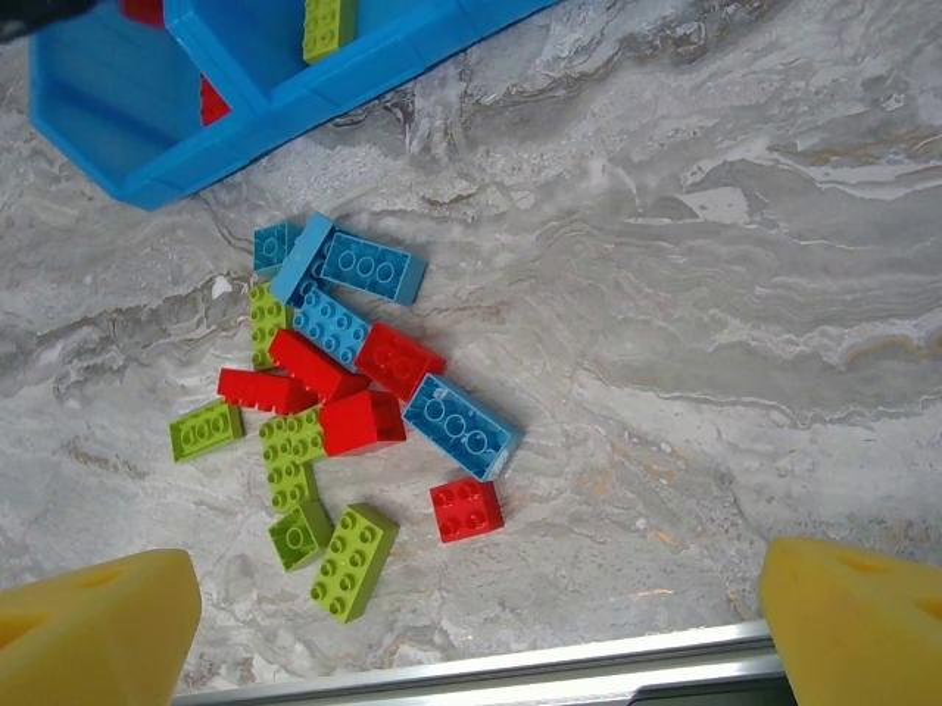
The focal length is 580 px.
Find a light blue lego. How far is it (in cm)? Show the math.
Location: (457, 422)
Opposite edges: (415, 395), (507, 461)
Span in pixels = √((507 − 415)² + (461 − 395)²) = 113 px
Physical span ≈ 6.7 cm
Distance from the camera = focal length × physical span / span in pixels = 580 × 6.7 / 113 = 34.4 cm
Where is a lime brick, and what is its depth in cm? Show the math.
Location: (364, 536)
Opposite edges: (330, 613), (375, 510)
Span in pixels = √((375 − 330)² + (613 − 510)²) = 112 px
Physical span ≈ 6.6 cm
Distance from the camera = focal length × physical span / span in pixels = 580 × 6.6 / 112 = 34.2 cm
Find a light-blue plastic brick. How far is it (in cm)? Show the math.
Location: (380, 271)
Opposite edges: (366, 289), (381, 246)
Span in pixels = √((381 − 366)² + (289 − 246)²) = 46 px
Physical span ≈ 2.9 cm
Distance from the camera = focal length × physical span / span in pixels = 580 × 2.9 / 46 = 36.6 cm
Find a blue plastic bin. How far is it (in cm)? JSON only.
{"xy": [112, 80], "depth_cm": 45.4}
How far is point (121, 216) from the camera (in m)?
0.523
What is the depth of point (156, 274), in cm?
48.9
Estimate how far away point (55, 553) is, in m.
0.500
